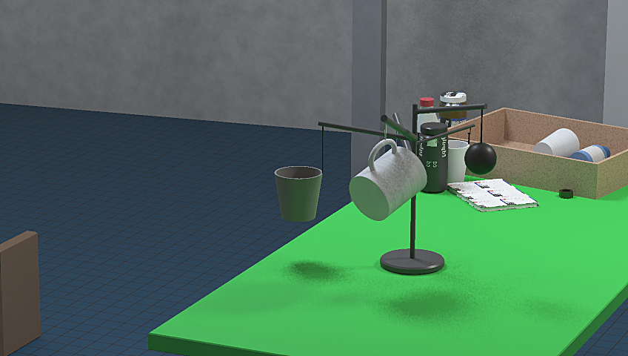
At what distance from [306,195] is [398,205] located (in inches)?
8.54

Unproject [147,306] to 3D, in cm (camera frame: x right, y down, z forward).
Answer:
(-45.0, 34.6, 556.3)

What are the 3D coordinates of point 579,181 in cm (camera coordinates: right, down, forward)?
(54.0, 0.7, 419.5)

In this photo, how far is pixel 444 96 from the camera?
4.499 metres

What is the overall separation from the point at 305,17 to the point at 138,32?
0.649 m

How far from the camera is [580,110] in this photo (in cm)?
709.7

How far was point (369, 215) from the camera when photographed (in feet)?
11.825

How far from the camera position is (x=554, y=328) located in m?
3.447

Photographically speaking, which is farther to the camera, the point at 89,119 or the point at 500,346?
the point at 89,119

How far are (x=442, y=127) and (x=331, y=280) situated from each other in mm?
628

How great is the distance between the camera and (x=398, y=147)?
3.620 m

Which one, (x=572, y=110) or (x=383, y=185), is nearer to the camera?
(x=383, y=185)

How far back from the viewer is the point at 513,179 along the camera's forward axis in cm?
428.8

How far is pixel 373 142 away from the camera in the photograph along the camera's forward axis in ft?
19.235

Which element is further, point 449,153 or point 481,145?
point 449,153

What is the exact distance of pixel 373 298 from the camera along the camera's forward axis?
3589mm

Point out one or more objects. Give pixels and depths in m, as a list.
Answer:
- ball (480,158): 3.579 m
- mug (387,181): 3.555 m

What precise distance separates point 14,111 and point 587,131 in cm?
359.2
